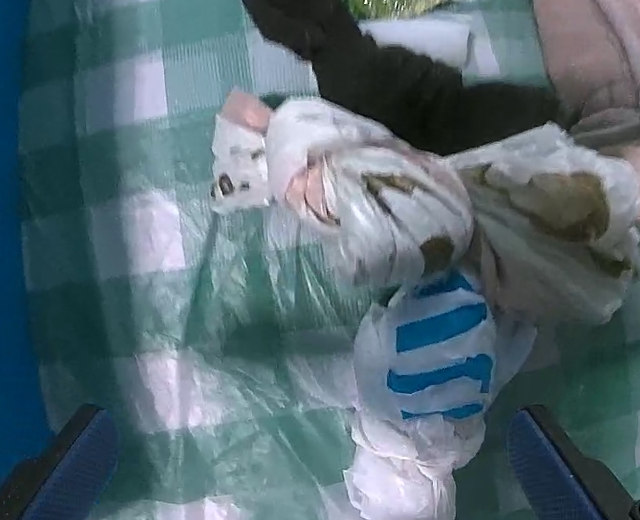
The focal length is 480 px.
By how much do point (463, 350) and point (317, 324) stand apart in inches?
2.40

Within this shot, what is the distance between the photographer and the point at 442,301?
12.4 cm

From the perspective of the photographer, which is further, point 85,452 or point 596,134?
point 596,134

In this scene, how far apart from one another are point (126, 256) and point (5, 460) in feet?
0.294

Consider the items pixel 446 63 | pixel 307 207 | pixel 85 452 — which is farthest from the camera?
pixel 446 63

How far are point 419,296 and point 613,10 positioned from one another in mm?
127

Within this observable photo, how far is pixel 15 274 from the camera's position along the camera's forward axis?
0.163m

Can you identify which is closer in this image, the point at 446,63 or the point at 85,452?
the point at 85,452

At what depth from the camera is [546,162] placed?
11.0 cm

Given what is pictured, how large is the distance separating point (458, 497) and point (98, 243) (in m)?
0.171

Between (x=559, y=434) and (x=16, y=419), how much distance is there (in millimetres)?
175

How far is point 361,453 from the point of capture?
0.142 metres

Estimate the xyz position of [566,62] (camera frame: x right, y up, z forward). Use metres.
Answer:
(0.093, 0.075, 0.153)

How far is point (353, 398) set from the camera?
16.9 centimetres

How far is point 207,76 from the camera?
6.87 inches

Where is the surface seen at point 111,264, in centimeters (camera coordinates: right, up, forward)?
(-7.9, -0.2, 17.0)

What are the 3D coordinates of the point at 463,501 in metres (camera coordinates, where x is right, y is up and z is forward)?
(0.057, -0.095, 0.167)

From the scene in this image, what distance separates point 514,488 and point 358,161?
144 millimetres

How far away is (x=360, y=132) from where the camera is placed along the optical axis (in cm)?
12.2

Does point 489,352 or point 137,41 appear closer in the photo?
point 489,352

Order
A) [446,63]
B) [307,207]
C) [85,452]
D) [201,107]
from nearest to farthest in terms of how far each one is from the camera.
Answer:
[85,452] → [307,207] → [446,63] → [201,107]

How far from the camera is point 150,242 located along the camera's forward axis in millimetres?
171

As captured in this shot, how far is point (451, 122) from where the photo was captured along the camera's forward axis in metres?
0.146
